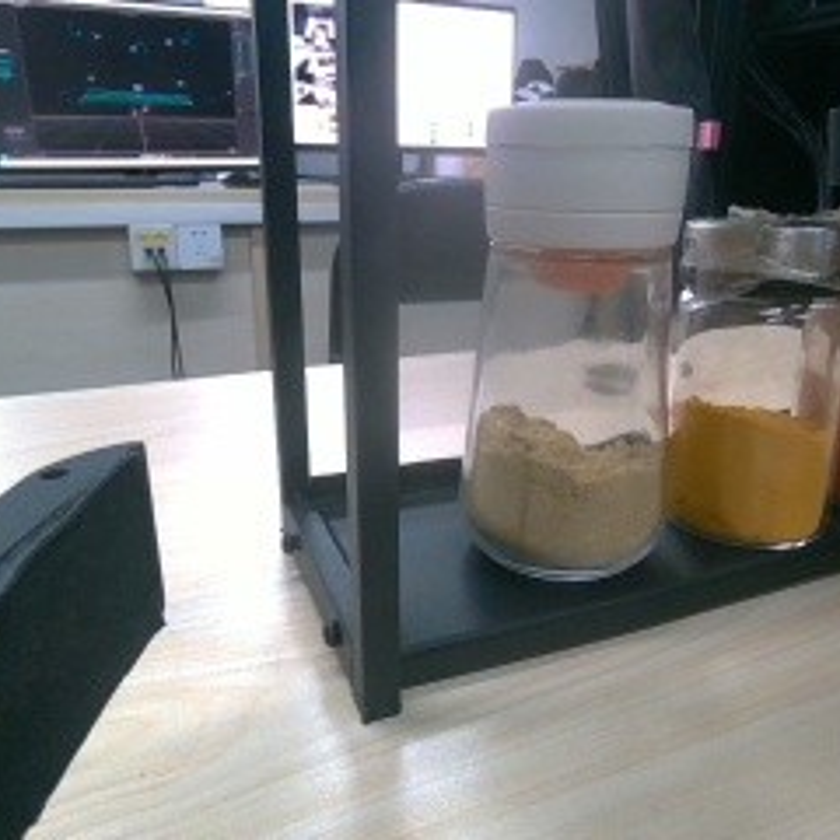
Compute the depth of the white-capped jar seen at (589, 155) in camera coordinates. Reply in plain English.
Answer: The depth of the white-capped jar seen at (589, 155) is 23.0 centimetres.
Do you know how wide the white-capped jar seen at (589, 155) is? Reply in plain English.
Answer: A gripper closing on the white-capped jar seen at (589, 155) needs an opening of about 6.3 centimetres.
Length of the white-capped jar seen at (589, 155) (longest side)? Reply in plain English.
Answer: Based on the photo, the length of the white-capped jar seen at (589, 155) is estimated at 15.7 centimetres.
